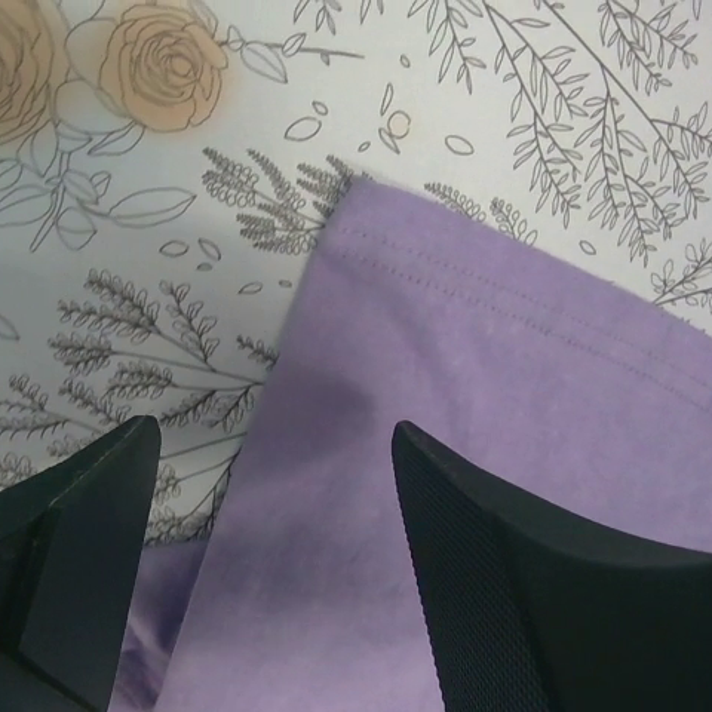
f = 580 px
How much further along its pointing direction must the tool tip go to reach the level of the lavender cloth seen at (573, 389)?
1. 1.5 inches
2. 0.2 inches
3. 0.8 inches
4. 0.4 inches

3

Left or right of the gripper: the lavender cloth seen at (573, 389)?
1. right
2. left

1

